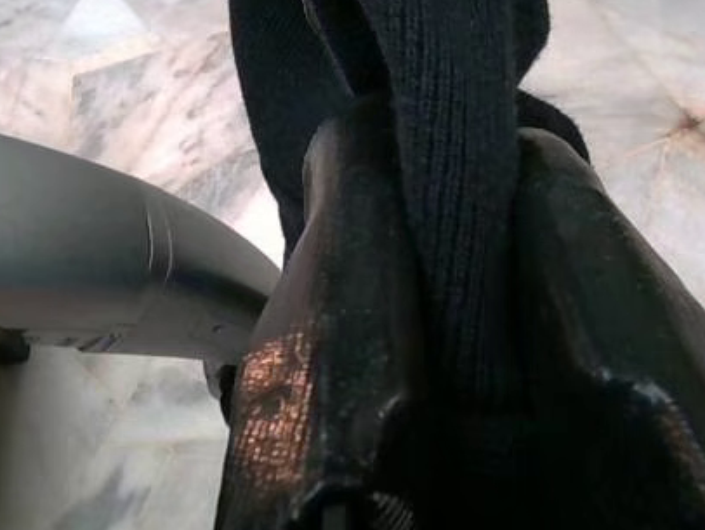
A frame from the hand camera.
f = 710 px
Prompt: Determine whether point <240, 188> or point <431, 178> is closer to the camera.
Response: point <431, 178>

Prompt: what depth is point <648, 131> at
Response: roughly 97.0 cm

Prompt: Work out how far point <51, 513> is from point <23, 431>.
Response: roughly 11.9 cm

